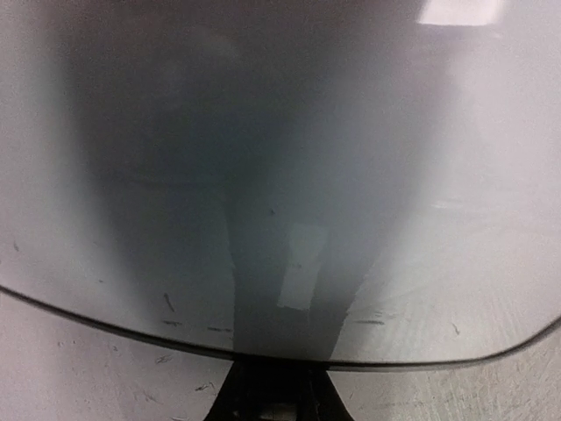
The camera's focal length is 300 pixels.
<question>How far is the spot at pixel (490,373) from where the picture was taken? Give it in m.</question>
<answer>0.087 m</answer>
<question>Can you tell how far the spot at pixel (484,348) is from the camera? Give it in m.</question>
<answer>0.087 m</answer>
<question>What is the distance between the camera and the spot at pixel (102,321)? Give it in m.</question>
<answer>0.108 m</answer>
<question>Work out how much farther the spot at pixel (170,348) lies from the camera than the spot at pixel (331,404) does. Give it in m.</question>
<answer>0.041 m</answer>
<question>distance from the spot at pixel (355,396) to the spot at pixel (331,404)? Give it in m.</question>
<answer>0.039 m</answer>
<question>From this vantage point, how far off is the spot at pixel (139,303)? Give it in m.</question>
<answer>0.106 m</answer>
